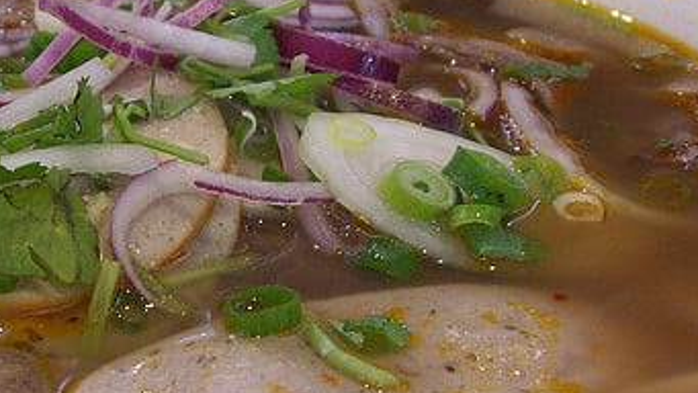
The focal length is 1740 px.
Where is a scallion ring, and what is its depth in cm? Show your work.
Location: (263, 310)
Edge pixels: (224, 314), (301, 306)
Size in the image = sqrt((301 - 224)**2 + (314 - 306)**2) = 77 px
Physical size ~ 1.2 cm
Depth = focal length * physical size / size in the image = 1740 * 1.2 / 77 = 27.1 cm
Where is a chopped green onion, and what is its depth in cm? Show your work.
Location: (344, 359)
Edge pixels: (301, 330), (391, 387)
Size in the image = sqrt((391 - 301)**2 + (387 - 330)**2) = 107 px
Physical size ~ 1.6 cm
Depth = focal length * physical size / size in the image = 1740 * 1.6 / 107 = 26.0 cm
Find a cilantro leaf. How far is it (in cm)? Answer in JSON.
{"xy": [5, 226], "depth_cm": 27.2}
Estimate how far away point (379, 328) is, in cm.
27.1
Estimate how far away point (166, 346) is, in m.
0.27
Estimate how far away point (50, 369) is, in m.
0.27
